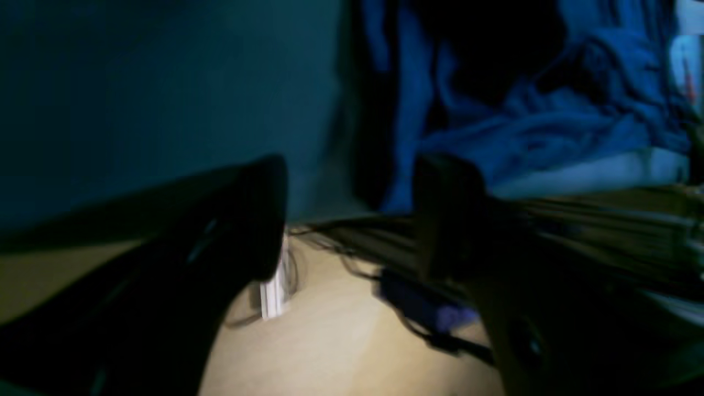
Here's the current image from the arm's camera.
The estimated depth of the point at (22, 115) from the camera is 84 mm.
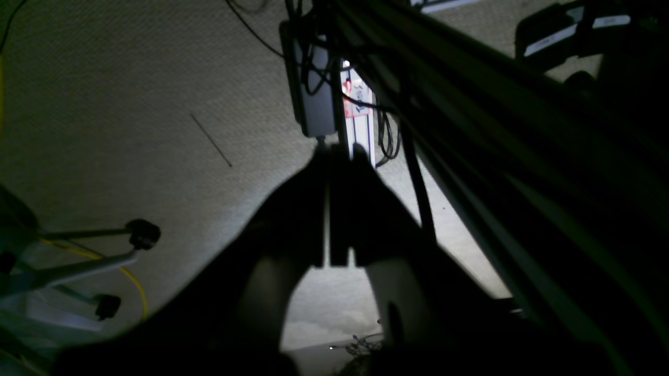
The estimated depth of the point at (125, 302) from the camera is 1026 mm.
